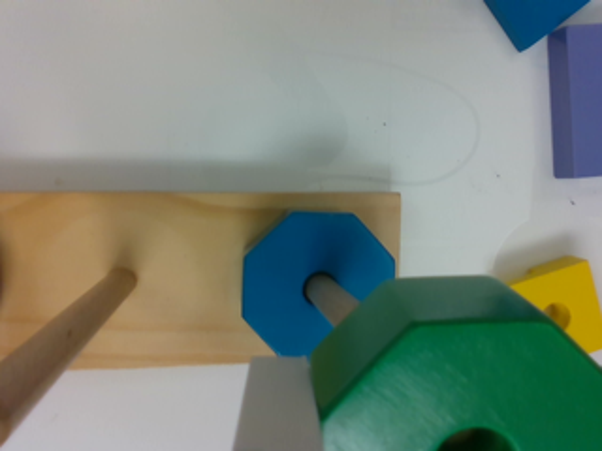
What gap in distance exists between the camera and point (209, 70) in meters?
0.301

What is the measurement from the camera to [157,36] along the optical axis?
297 mm

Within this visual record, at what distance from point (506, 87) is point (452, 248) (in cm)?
9.4

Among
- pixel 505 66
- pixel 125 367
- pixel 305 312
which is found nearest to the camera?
pixel 305 312

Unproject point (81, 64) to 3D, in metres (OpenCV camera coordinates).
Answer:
(-0.111, -0.081, 0.294)

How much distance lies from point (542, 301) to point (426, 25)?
16.2 centimetres

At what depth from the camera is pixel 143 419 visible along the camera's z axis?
0.313 metres

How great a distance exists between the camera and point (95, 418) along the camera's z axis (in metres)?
0.310

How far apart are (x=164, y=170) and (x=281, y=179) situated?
0.061 meters

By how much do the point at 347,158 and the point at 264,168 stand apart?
0.045m

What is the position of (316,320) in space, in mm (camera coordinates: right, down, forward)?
(7, 46, 278)

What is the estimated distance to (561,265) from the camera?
0.321 meters

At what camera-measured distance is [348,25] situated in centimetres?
30.7

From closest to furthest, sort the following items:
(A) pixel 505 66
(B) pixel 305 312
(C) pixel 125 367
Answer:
(B) pixel 305 312
(C) pixel 125 367
(A) pixel 505 66

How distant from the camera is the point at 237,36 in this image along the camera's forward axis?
0.987 ft

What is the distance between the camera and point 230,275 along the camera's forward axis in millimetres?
296

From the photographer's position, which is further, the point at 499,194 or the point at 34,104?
the point at 499,194

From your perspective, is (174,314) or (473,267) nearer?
(174,314)

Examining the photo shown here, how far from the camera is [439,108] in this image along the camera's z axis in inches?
12.45

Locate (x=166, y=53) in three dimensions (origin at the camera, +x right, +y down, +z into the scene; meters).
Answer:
(-0.069, -0.088, 0.298)

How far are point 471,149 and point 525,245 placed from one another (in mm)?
63

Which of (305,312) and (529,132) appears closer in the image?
(305,312)

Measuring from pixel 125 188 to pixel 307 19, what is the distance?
13.0 centimetres
